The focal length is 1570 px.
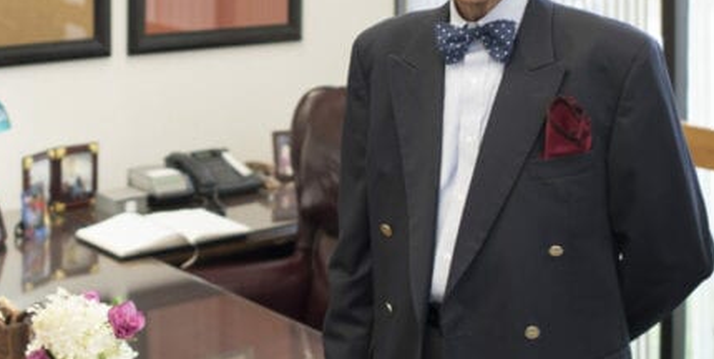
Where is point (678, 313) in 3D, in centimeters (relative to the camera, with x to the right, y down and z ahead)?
(92, 38, 459)

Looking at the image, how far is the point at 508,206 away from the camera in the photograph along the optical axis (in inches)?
86.9

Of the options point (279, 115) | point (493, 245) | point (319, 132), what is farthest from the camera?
point (279, 115)

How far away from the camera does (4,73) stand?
4422 mm

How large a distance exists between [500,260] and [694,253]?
0.95ft

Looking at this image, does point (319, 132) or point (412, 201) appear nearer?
point (412, 201)

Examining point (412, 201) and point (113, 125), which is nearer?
point (412, 201)

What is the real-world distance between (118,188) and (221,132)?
23.3 inches

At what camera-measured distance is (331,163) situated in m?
4.05

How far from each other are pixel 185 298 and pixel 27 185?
0.85m

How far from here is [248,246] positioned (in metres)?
4.19

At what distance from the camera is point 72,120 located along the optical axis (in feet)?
15.1

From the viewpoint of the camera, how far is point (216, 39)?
4889mm

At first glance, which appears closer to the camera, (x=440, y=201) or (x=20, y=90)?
(x=440, y=201)

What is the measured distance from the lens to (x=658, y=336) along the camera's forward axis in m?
4.68

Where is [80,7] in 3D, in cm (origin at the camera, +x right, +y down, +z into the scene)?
(-81, -50, 453)

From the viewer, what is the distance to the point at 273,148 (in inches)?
195

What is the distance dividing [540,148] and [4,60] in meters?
2.53

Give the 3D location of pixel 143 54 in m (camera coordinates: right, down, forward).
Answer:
(-0.64, -0.38, 4.71)

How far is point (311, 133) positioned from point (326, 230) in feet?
0.85

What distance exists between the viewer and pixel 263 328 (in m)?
3.29

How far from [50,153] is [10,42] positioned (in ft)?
1.20

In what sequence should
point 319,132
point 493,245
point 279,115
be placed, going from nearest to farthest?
1. point 493,245
2. point 319,132
3. point 279,115
